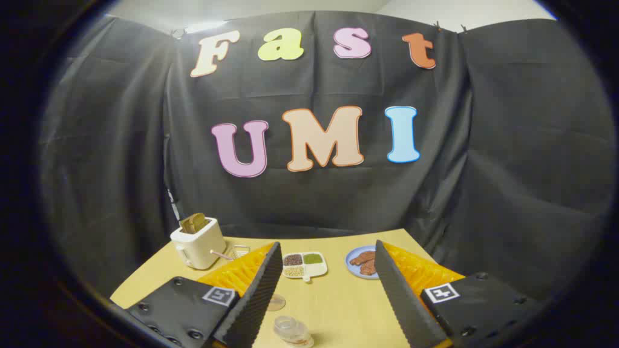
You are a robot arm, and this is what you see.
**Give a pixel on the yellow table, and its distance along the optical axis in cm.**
<340, 311>, 39.9cm

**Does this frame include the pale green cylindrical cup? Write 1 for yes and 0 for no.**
0

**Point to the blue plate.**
<363, 262>

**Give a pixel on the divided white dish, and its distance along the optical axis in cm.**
<305, 264>, 62.3cm

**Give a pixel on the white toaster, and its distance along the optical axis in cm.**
<198, 242>, 56.6cm

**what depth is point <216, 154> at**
I'd estimate 94.4cm.

